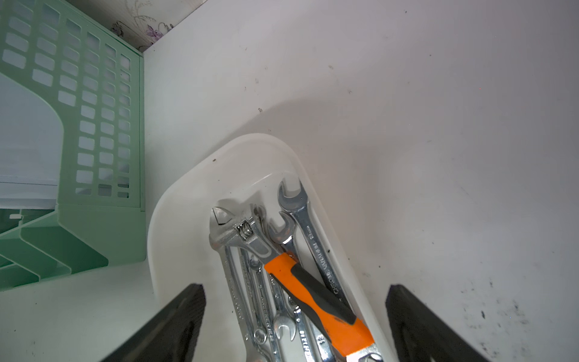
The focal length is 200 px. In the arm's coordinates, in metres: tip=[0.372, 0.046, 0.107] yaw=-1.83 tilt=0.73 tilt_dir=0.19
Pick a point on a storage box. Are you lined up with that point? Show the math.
Storage box: pixel (175, 201)
Spot straight below the gripper: (330, 259)
Offset right in the picture: about -0.143 m
Offset up in the picture: about 0.049 m
Picture right, in the arm's axes = (cos(yaw), sin(yaw)) = (cos(-1.83), sin(-1.83)) = (-0.256, -0.967)
Picture up, in the arm's axes = (-sin(yaw), cos(yaw)) = (0.967, -0.256)
Move = offset right * picture right + offset up * picture up = -0.143 * (-0.256, -0.967) + 0.049 * (0.967, -0.256) = (0.084, 0.126) m
Goal = tip + move = (0.372, 0.046) + (0.084, 0.126) = (0.456, 0.172) m
Length of the move = sqrt(0.084^2 + 0.126^2) = 0.151 m
Lined up (within 0.02 m)? 0.151 >= 0.02, so no
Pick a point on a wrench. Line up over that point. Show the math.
Wrench: pixel (316, 301)
Spot straight below the gripper: (330, 259)
Offset right in the picture: about -0.008 m
Offset up in the picture: about -0.027 m
Picture right, in the arm's axes = (cos(yaw), sin(yaw)) = (cos(-1.83), sin(-1.83)) = (-0.256, -0.967)
Picture up, in the arm's axes = (-sin(yaw), cos(yaw)) = (0.967, -0.256)
Move = offset right * picture right + offset up * picture up = -0.008 * (-0.256, -0.967) + (-0.027) * (0.967, -0.256) = (-0.024, 0.015) m
Goal = tip + move = (0.372, 0.046) + (-0.024, 0.015) = (0.348, 0.061) m
Length of the move = sqrt((-0.024)^2 + 0.015^2) = 0.028 m
Already lined up (within 0.02 m)? 0.028 >= 0.02, so no
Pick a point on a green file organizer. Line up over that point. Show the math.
Green file organizer: pixel (94, 132)
Spot straight below the gripper: (330, 259)
Offset right in the picture: about -0.288 m
Offset up in the picture: about 0.136 m
Picture right, in the arm's axes = (cos(yaw), sin(yaw)) = (cos(-1.83), sin(-1.83)) = (-0.256, -0.967)
Picture up, in the arm's axes = (-sin(yaw), cos(yaw)) = (0.967, -0.256)
Move = offset right * picture right + offset up * picture up = -0.288 * (-0.256, -0.967) + 0.136 * (0.967, -0.256) = (0.205, 0.244) m
Goal = tip + move = (0.372, 0.046) + (0.205, 0.244) = (0.577, 0.290) m
Length of the move = sqrt(0.205^2 + 0.244^2) = 0.319 m
Already lined up (within 0.02 m)? 0.319 >= 0.02, so no
